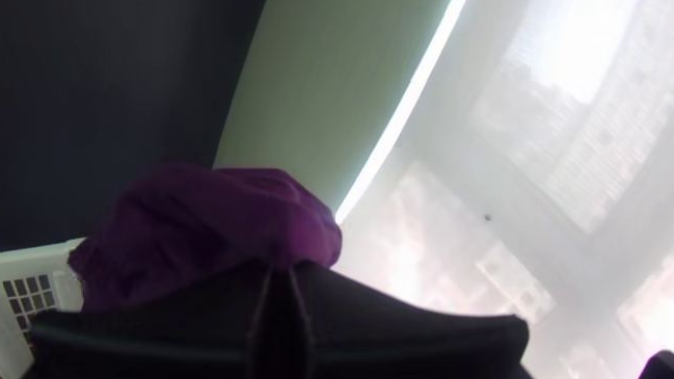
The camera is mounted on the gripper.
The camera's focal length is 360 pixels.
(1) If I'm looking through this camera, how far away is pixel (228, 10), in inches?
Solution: approximately 34.6 in
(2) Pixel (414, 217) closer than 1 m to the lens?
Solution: yep
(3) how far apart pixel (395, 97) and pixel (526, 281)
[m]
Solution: approximately 0.434 m
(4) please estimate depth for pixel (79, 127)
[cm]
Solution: approximately 79.9 cm
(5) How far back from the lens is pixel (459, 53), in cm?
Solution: approximately 59.0 cm
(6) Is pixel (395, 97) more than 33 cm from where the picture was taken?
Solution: yep
